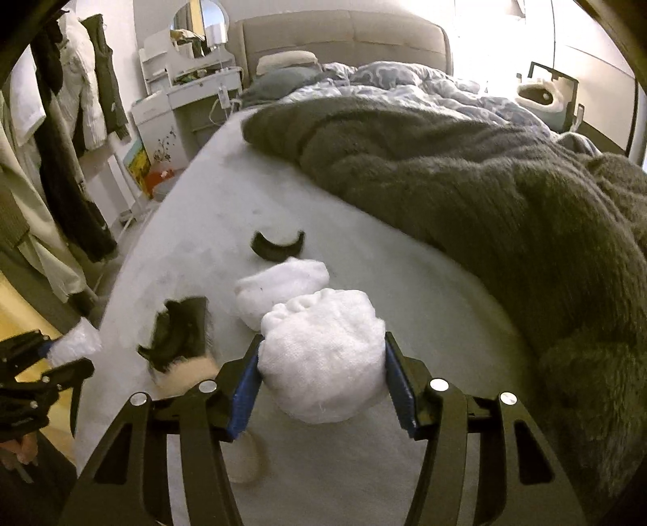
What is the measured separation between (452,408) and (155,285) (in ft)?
0.93

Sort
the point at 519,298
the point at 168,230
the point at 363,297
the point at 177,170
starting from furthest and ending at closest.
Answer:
1. the point at 177,170
2. the point at 168,230
3. the point at 519,298
4. the point at 363,297

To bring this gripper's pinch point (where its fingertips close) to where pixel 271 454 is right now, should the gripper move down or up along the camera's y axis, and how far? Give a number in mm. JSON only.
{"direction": "down", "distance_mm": 77}

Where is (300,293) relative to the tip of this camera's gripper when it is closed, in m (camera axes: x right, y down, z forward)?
(-0.016, -0.023, 0.028)

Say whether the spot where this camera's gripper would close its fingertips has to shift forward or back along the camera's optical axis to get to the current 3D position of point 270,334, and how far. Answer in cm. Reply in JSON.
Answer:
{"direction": "back", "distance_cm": 2.7}

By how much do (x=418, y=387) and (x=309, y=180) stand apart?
0.32 m

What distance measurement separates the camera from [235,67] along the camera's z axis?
107.2cm

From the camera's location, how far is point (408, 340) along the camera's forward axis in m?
0.17

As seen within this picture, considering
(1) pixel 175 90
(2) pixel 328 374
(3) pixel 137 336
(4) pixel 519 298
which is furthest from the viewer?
(1) pixel 175 90

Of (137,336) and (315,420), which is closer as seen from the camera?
(315,420)

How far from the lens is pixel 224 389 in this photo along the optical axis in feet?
0.24

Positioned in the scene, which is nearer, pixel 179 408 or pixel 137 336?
pixel 179 408

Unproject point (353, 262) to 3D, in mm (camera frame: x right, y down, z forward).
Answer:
(28, -9, 224)

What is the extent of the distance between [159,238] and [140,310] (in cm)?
12.8

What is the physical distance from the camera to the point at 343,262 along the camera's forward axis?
0.740 feet

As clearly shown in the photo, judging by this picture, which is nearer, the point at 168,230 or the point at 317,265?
the point at 317,265

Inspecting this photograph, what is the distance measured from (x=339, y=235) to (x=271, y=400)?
0.553 feet

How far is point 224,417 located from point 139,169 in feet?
5.84

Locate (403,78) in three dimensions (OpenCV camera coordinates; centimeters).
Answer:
(42.8, -103.3, 97.3)

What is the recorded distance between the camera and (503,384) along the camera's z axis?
0.13 m

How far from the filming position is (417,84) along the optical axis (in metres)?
1.01

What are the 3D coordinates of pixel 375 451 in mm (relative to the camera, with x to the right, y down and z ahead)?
(32, 108, 120)

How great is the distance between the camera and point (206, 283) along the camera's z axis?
0.734 ft

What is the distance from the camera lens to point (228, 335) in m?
0.18

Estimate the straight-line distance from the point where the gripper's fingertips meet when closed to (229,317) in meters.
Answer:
0.10

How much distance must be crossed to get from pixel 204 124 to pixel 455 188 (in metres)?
1.83

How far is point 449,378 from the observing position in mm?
144
